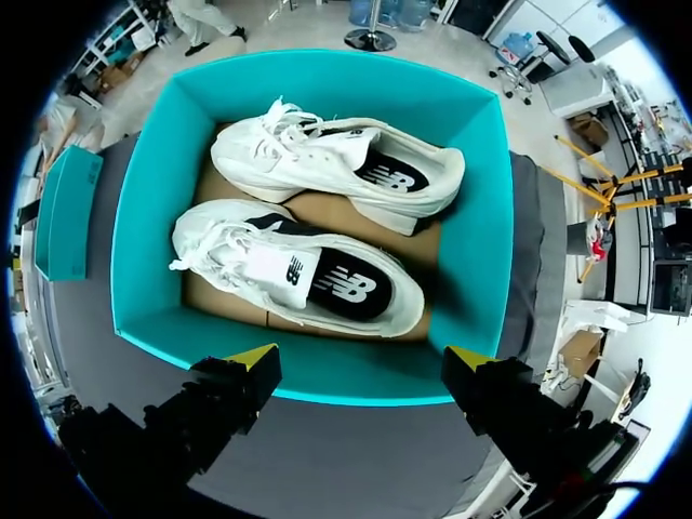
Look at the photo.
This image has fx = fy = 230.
<question>the depth at the shoebox @ (481, 216)?
[a] 19.6 centimeters
[b] 9.2 centimeters</question>
<answer>a</answer>
<question>camera to point (415, 146) distance pls
[a] 20.0 centimeters
[b] 37.5 centimeters</question>
<answer>a</answer>
<question>Give me the range from the camera to point (313, 396).
[a] 23.5 centimeters
[b] 14.1 centimeters
[c] 8.4 centimeters</question>
<answer>b</answer>
<question>what is distance of point (412, 198) to the camera
[a] 28.1 centimeters
[b] 12.8 centimeters
[c] 19.0 centimeters
[d] 41.8 centimeters</question>
<answer>c</answer>
